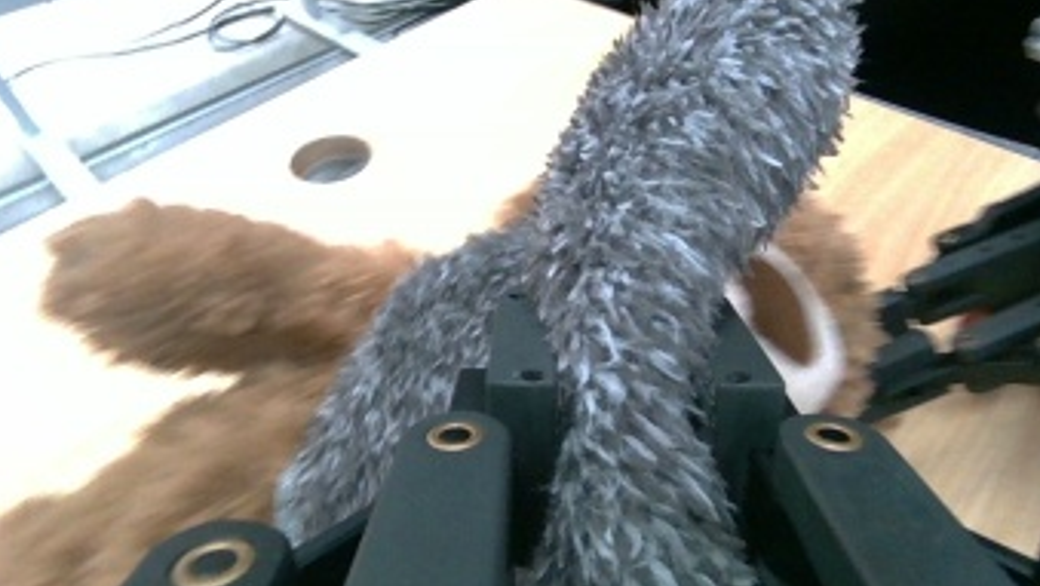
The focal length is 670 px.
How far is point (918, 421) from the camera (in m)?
0.265
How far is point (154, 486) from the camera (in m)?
0.152
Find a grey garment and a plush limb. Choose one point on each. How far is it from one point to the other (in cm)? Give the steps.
Grey garment: pixel (701, 130), depth ≈ 9.6 cm
Plush limb: pixel (200, 293), depth ≈ 15.4 cm
Offset in the image plane ≈ 10.6 cm
Depth offset = 15.4 − 9.6 = 5.8 cm
Distance = √(offset in the image plane² + depth offset²) = √(10.6² + 5.8²) = 12.1 cm
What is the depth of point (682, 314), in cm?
8.7
